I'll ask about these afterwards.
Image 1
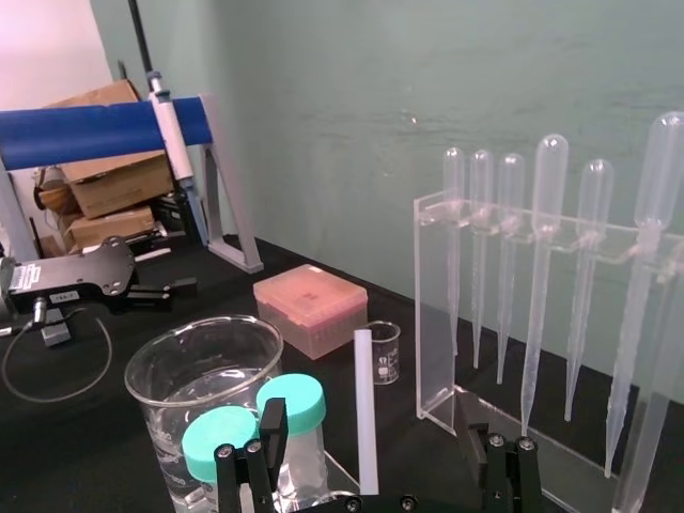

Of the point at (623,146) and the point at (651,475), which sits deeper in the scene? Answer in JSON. {"value": "point at (623,146)"}
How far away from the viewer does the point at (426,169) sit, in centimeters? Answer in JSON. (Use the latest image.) {"value_cm": 80.8}
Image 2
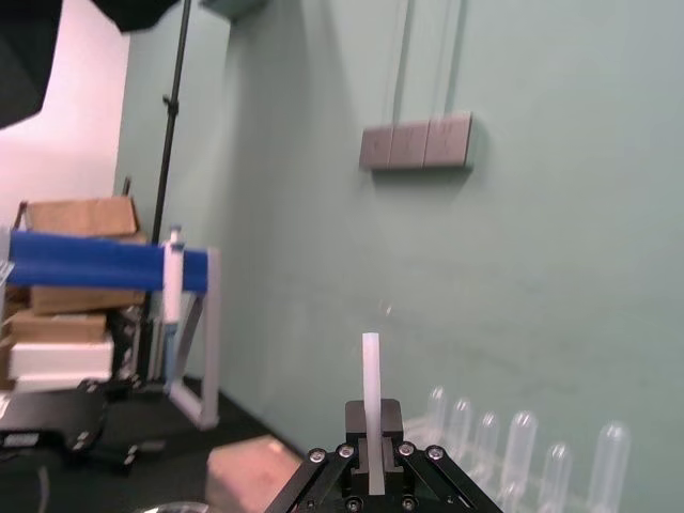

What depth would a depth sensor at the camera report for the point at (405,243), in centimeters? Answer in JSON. {"value_cm": 85.9}
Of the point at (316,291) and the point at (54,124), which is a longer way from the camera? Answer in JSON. {"value": "point at (54,124)"}
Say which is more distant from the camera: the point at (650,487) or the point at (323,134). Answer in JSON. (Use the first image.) {"value": "point at (323,134)"}
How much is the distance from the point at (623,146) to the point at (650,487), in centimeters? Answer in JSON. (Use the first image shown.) {"value_cm": 43.6}
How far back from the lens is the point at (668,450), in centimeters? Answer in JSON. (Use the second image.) {"value_cm": 53.0}
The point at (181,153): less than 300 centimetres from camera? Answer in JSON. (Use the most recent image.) {"value": true}
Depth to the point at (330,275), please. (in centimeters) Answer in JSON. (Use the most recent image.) {"value_cm": 101.5}
